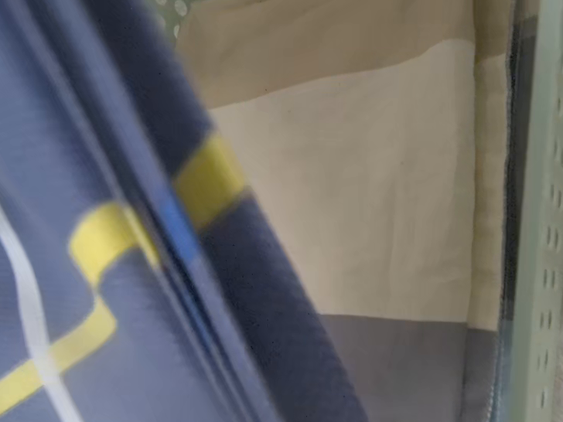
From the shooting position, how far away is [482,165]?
22.7 centimetres

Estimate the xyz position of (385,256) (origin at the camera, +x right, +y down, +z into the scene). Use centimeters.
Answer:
(5.1, 2.1, 24.6)

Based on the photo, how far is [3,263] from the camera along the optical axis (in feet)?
0.511

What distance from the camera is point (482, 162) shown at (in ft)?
0.746

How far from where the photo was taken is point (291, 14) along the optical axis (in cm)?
30.7

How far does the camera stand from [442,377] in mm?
218

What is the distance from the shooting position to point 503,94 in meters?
0.222

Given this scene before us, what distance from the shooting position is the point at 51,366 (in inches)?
5.75

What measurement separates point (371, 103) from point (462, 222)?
0.073m

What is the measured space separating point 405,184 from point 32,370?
165 mm

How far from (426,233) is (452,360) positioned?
0.182 ft

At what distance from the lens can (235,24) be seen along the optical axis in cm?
33.4

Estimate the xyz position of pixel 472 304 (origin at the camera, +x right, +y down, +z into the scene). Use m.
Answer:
(0.086, 0.039, 0.220)

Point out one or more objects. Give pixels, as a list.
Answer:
- basket (548, 284)

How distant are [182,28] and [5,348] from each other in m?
0.246
